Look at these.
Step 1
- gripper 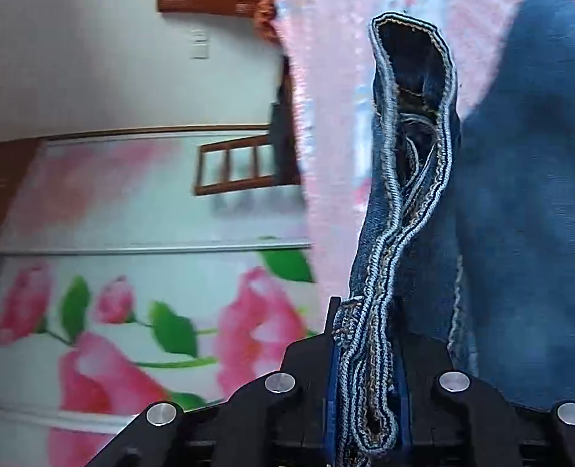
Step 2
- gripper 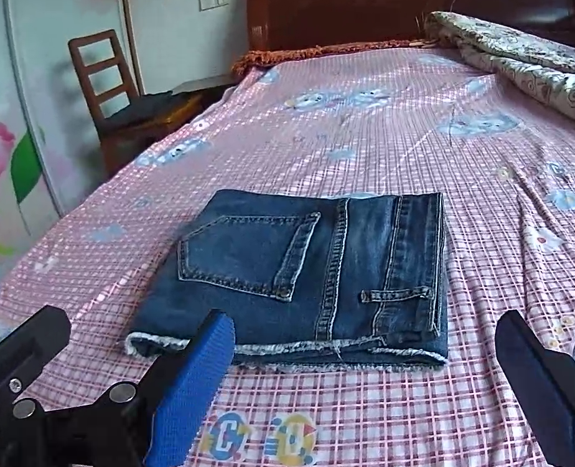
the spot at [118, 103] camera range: 163.7 cm.
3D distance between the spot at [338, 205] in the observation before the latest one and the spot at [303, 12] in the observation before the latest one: 60.8 cm.
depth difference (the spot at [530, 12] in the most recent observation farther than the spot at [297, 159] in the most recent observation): 75.9 cm.
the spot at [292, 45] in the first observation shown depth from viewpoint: 106.8 cm.
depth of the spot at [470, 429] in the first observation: 5.9 cm.
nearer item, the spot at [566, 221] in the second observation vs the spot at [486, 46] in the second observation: The spot at [566, 221] in the second observation.
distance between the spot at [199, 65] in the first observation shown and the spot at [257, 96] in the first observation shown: 40.1 cm.
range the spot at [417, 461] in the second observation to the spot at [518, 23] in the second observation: 200.8 cm.
